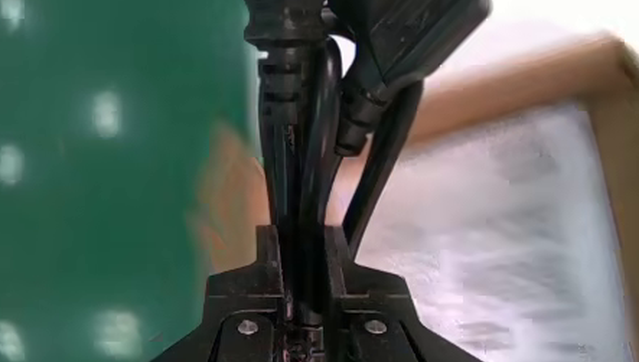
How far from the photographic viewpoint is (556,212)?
0.957ft

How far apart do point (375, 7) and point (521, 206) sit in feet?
0.616

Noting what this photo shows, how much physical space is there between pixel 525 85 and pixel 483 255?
81 millimetres

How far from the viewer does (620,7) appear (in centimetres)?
29.0

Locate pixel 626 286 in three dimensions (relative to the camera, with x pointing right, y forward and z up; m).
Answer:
(0.128, 0.270, -0.045)

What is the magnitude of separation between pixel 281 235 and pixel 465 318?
180mm

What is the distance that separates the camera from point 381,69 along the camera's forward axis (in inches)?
5.72

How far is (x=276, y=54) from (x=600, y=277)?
199mm

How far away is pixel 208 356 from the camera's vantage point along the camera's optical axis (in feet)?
0.362

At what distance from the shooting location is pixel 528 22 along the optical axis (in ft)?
1.027

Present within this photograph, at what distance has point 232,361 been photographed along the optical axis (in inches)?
4.22

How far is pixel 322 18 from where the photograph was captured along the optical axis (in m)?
0.143

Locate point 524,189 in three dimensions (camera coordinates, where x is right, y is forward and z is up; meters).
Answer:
(0.095, 0.301, -0.005)

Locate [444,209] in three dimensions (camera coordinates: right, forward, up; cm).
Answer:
(6.2, 32.2, -1.5)

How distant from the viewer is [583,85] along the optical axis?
0.289 meters

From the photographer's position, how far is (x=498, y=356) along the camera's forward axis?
295 millimetres
